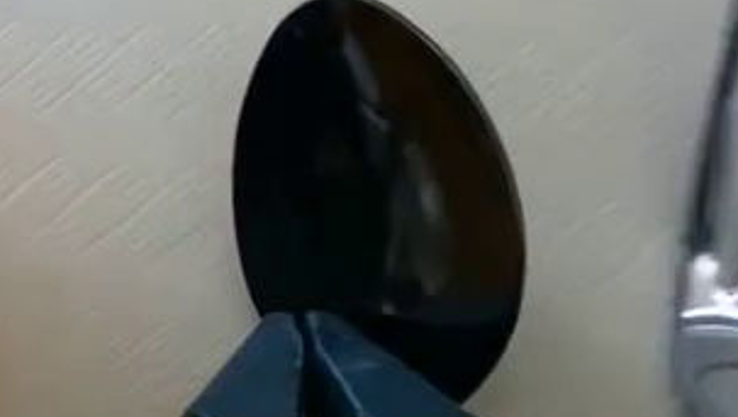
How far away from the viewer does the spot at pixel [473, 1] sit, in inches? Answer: 4.8
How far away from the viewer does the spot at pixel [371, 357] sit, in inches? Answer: 3.6
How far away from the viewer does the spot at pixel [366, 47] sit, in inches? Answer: 4.1
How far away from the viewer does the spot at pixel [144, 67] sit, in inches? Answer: 4.8
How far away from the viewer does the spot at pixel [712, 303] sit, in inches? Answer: 4.3
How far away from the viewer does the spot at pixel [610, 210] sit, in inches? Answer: 4.5
